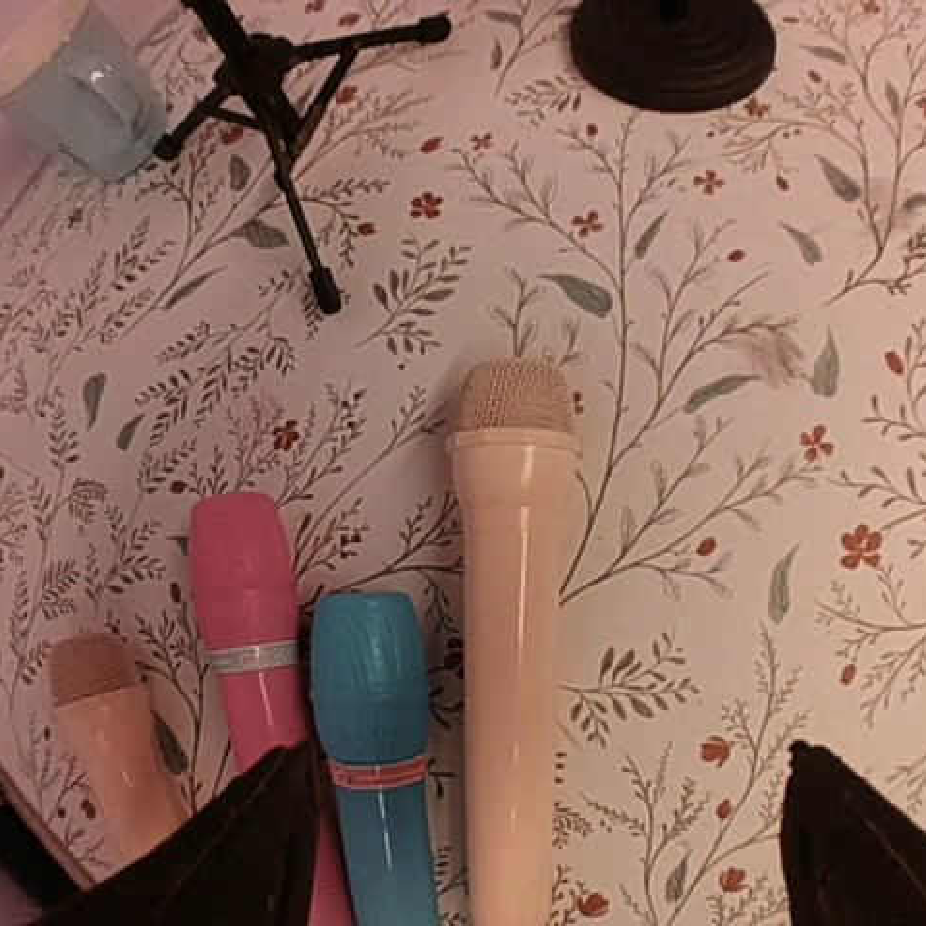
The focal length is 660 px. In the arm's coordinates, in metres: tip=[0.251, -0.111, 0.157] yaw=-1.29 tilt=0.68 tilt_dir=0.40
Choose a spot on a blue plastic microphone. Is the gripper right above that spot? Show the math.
Blue plastic microphone: pixel (369, 670)
Going straight down, the gripper lands at: (589, 680)
Error right in the picture ~ -0.073 m
Error up in the picture ~ 0.006 m
Picture right, in the arm's axes = (cos(yaw), sin(yaw)) = (cos(-1.29), sin(-1.29)) = (0.277, -0.961)
Picture up, in the arm's axes = (-sin(yaw), cos(yaw)) = (0.961, 0.277)
Move = error right * picture right + error up * picture up = -0.073 * (0.277, -0.961) + 0.006 * (0.961, 0.277) = (-0.014, 0.072) m
New position = tip + move = (0.251, -0.111) + (-0.014, 0.072) = (0.237, -0.039) m
Distance to move = sqrt((-0.014)**2 + 0.072**2) = 0.073 m
Lined up (within 0.02 m)? 0.073 >= 0.02, so no
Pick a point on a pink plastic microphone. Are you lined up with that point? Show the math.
Pink plastic microphone: pixel (245, 597)
Going straight down, the gripper lands at: (589, 680)
Error right in the picture ~ -0.126 m
Error up in the picture ~ 0.029 m
Picture right, in the arm's axes = (cos(yaw), sin(yaw)) = (cos(-1.29), sin(-1.29)) = (0.277, -0.961)
Picture up, in the arm's axes = (-sin(yaw), cos(yaw)) = (0.961, 0.277)
Move = error right * picture right + error up * picture up = -0.126 * (0.277, -0.961) + 0.029 * (0.961, 0.277) = (-0.007, 0.129) m
New position = tip + move = (0.251, -0.111) + (-0.007, 0.129) = (0.244, 0.018) m
Distance to move = sqrt((-0.007)**2 + 0.129**2) = 0.129 m
Lined up (within 0.02 m)? 0.129 >= 0.02, so no
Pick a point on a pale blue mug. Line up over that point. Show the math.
Pale blue mug: pixel (64, 78)
Going straight down, the gripper lands at: (589, 680)
Error right in the picture ~ -0.258 m
Error up in the picture ~ 0.276 m
Picture right, in the arm's axes = (cos(yaw), sin(yaw)) = (cos(-1.29), sin(-1.29)) = (0.277, -0.961)
Picture up, in the arm's axes = (-sin(yaw), cos(yaw)) = (0.961, 0.277)
Move = error right * picture right + error up * picture up = -0.258 * (0.277, -0.961) + 0.276 * (0.961, 0.277) = (0.194, 0.324) m
New position = tip + move = (0.251, -0.111) + (0.194, 0.324) = (0.445, 0.213) m
Distance to move = sqrt(0.194**2 + 0.324**2) = 0.378 m
Lined up to begin with (within 0.02 m)? 0.378 >= 0.02, so no
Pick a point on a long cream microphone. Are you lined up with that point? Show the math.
Long cream microphone: pixel (516, 448)
Going straight down, the gripper lands at: (589, 680)
Error right in the picture ~ -0.021 m
Error up in the picture ~ 0.081 m
Picture right, in the arm's axes = (cos(yaw), sin(yaw)) = (cos(-1.29), sin(-1.29)) = (0.277, -0.961)
Picture up, in the arm's axes = (-sin(yaw), cos(yaw)) = (0.961, 0.277)
Move = error right * picture right + error up * picture up = -0.021 * (0.277, -0.961) + 0.081 * (0.961, 0.277) = (0.072, 0.043) m
New position = tip + move = (0.251, -0.111) + (0.072, 0.043) = (0.323, -0.068) m
Distance to move = sqrt(0.072**2 + 0.043**2) = 0.084 m
Lined up (within 0.02 m)? 0.084 >= 0.02, so no
